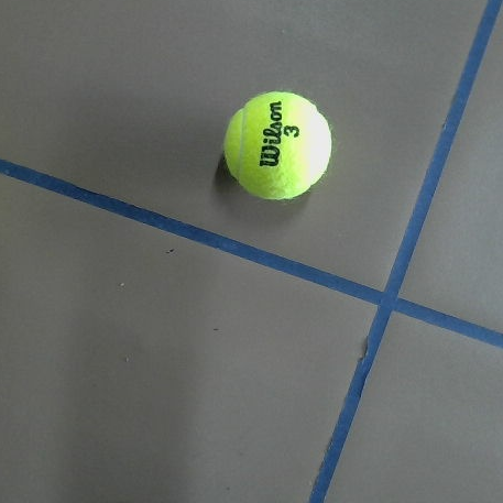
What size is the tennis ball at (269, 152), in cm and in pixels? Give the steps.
Physical size: about 6.3 cm
Endpoints: (239, 181), (316, 110)
Size in pixels = sqrt((316 - 239)^2 + (181 - 110)^2) = 105 px
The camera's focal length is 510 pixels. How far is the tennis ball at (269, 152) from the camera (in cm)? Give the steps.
Distance = focal length * physical size / size in pixels = 510 * 6.3 / 105 = 30.6 cm
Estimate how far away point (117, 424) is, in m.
0.366
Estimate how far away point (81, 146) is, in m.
0.364
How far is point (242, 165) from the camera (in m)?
0.309
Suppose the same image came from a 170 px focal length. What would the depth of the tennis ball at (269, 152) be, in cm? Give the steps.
Distance = focal length * physical size / size in pixels = 170 * 6.3 / 105 = 10.2 cm
